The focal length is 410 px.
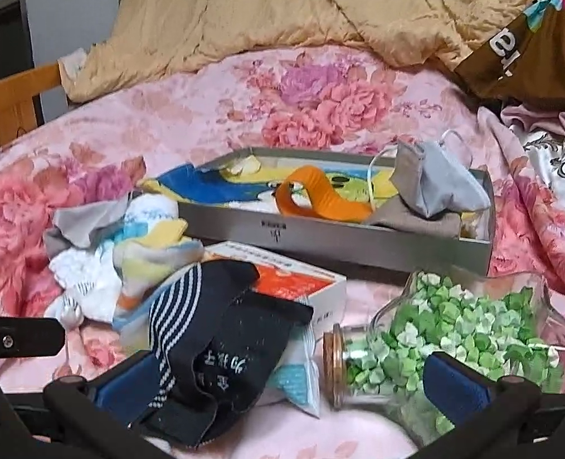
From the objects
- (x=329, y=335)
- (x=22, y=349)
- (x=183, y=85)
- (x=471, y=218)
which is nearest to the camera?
(x=22, y=349)

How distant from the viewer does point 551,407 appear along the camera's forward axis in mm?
73

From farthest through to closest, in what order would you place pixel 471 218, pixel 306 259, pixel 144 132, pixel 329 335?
1. pixel 144 132
2. pixel 306 259
3. pixel 471 218
4. pixel 329 335

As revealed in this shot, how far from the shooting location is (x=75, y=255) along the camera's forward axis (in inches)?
13.37

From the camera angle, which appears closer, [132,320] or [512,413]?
[512,413]

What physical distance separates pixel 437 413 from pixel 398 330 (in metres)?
0.063

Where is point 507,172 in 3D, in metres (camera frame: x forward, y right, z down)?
(0.512, 0.313, -0.084)

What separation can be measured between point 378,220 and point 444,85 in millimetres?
574

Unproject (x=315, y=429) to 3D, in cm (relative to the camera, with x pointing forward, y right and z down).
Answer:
(23.1, 2.0, 12.1)

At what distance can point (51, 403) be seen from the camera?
0.074 metres

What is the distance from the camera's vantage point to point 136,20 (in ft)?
3.443

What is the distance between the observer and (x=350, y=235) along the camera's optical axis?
328mm

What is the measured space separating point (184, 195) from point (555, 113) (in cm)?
56.3

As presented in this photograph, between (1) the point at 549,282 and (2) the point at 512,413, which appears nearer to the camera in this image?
(2) the point at 512,413

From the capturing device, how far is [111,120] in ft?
2.019

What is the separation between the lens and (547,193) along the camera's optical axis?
0.427 metres

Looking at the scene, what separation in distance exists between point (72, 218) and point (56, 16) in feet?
4.804

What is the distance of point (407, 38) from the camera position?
0.727 m

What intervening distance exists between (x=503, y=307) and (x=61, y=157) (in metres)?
0.530

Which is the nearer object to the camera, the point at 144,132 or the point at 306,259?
the point at 306,259

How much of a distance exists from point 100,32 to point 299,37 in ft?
3.013

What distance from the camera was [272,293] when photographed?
27.7 centimetres

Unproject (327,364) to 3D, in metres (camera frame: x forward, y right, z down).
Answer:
(0.237, 0.027, 0.081)
